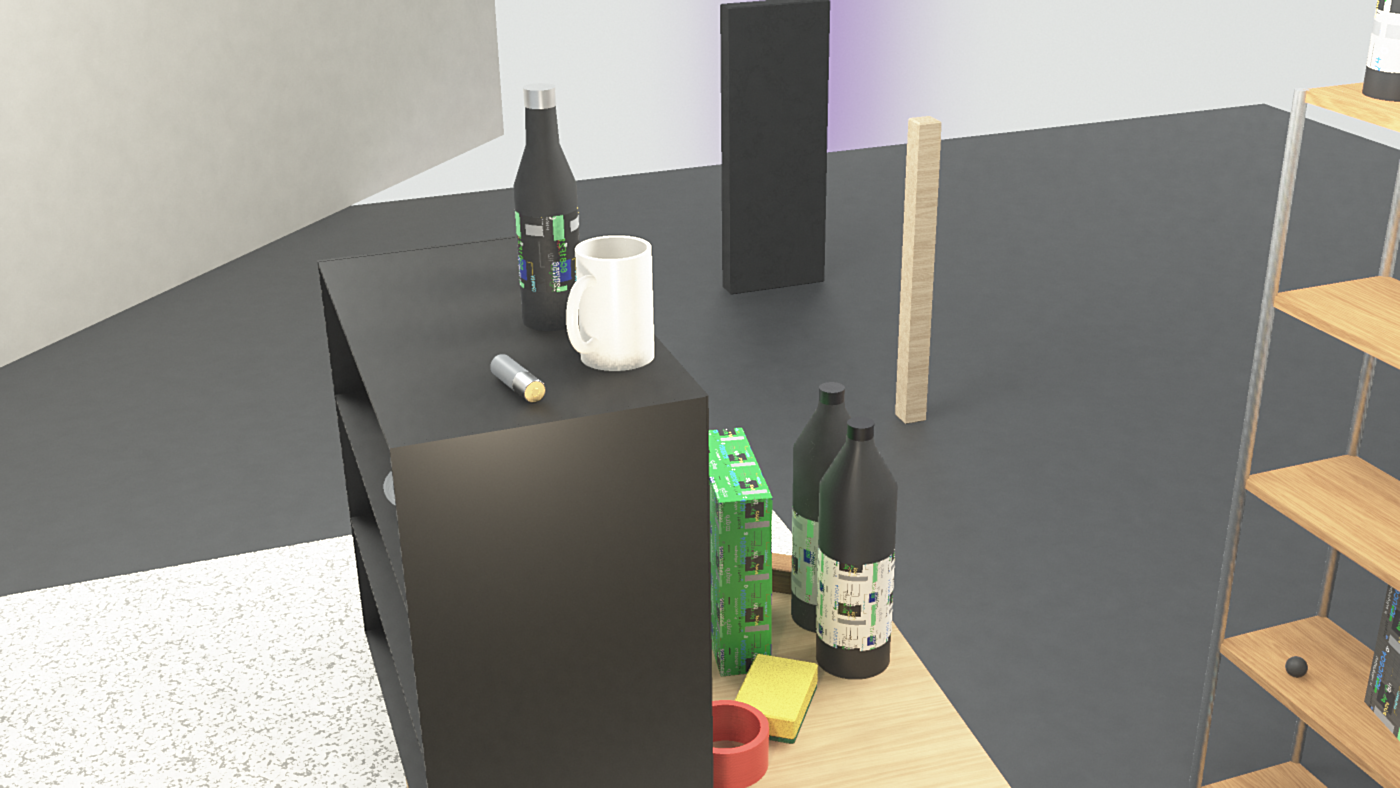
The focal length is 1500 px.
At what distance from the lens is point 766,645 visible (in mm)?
1751

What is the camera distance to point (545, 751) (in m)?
1.404

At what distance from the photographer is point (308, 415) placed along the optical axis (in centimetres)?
420.8

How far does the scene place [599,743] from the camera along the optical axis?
1.421m

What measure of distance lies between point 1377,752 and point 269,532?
2462 millimetres

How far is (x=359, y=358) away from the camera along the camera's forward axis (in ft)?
4.601

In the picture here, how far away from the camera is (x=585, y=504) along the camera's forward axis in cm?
131.4

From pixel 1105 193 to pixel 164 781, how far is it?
198.83 inches

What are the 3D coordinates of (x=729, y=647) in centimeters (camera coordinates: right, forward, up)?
(3.4, 174.4, -29.4)

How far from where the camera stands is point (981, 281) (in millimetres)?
5103

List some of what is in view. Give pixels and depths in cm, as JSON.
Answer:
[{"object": "sponge", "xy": [780, 693], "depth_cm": 167.3}, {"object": "battery", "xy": [518, 378], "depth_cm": 131.0}]

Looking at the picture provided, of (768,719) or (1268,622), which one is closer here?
(768,719)

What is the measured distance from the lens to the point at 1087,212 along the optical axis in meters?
5.773

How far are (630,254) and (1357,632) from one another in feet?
7.789

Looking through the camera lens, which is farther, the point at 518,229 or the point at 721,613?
the point at 721,613

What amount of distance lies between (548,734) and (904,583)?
2057 mm

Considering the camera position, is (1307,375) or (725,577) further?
(1307,375)

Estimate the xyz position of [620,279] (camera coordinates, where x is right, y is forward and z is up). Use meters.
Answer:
(-0.070, 1.332, 0.101)
